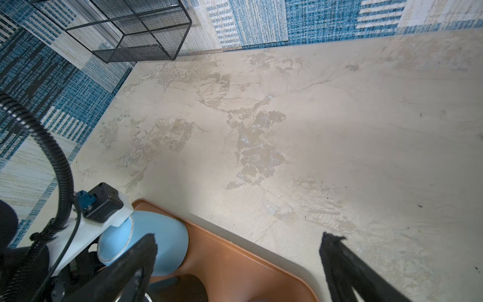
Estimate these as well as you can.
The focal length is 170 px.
Only counting the approach direction, the light-blue mug seen at column 173, row 246 is forward of the fingertip plane by 0.115 m.
In the left-right direction, the light-blue mug seen at column 173, row 246 is displaced from the claw by 0.101 m left.
